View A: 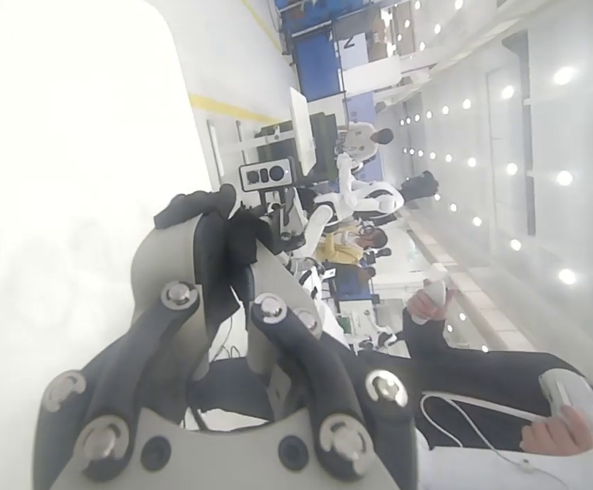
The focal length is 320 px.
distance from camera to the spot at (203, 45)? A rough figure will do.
About 2.3 meters.
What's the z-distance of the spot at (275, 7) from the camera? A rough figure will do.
Roughly 4.8 meters from the viewpoint.
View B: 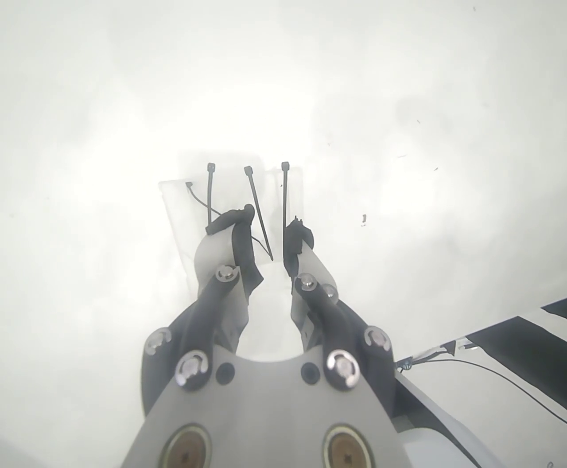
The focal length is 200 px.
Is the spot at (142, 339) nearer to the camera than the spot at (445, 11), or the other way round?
The spot at (445, 11) is the nearer one.
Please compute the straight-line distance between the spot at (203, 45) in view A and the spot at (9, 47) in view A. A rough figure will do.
~2.5 meters
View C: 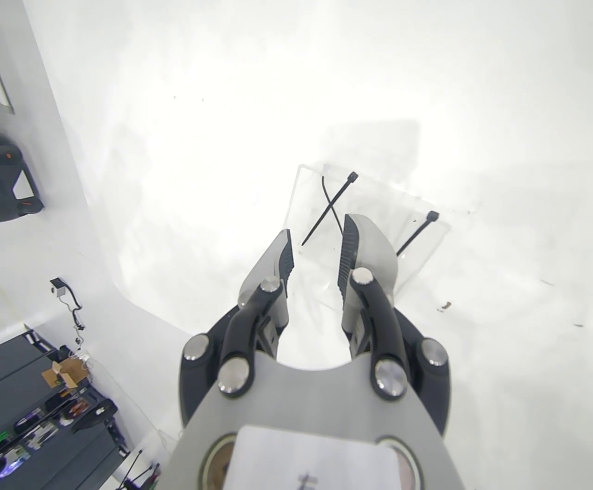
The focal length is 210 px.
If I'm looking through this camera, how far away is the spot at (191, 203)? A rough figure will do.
0.2 meters, roughly.
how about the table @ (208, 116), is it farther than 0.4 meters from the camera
no
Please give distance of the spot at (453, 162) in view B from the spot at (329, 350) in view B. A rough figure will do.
That's roughly 0.2 meters.
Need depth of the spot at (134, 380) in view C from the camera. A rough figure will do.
Roughly 2.6 meters from the viewpoint.
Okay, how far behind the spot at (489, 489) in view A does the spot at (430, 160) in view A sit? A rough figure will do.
My estimate is 6.5 meters.
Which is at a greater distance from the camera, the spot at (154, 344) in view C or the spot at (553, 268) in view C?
The spot at (154, 344) in view C sits farther back.
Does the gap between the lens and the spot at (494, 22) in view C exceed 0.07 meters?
yes
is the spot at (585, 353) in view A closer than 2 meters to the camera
no
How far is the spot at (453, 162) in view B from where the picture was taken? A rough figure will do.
Maybe 0.2 meters.
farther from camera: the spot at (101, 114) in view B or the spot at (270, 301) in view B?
Farther: the spot at (270, 301) in view B
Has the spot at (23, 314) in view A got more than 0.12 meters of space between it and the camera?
yes
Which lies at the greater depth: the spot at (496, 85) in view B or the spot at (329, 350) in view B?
The more distant is the spot at (496, 85) in view B.
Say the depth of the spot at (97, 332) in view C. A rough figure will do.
The spot at (97, 332) in view C sits about 2.5 meters away.
